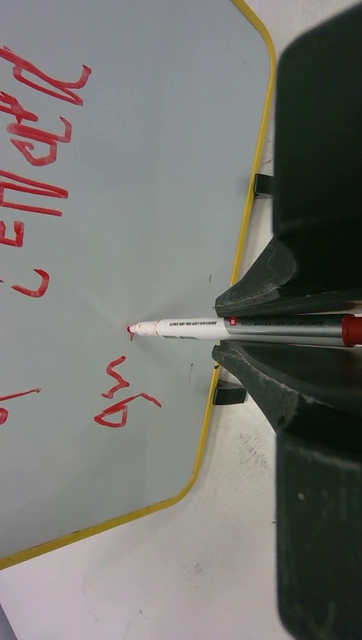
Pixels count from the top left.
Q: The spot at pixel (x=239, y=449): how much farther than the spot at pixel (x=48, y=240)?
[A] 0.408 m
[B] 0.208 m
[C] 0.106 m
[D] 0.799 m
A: [C] 0.106 m
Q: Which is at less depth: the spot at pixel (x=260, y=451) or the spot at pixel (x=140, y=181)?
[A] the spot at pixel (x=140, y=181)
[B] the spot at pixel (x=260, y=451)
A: [A] the spot at pixel (x=140, y=181)
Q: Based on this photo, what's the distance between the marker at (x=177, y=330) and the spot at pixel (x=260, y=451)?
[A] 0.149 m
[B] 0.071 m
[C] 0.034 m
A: [A] 0.149 m
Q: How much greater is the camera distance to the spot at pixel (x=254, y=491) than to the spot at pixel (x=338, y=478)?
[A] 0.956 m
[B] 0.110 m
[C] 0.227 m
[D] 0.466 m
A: [C] 0.227 m
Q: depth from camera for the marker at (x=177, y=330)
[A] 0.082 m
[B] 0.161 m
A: [B] 0.161 m
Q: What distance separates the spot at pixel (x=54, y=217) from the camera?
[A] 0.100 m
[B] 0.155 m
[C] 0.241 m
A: [B] 0.155 m
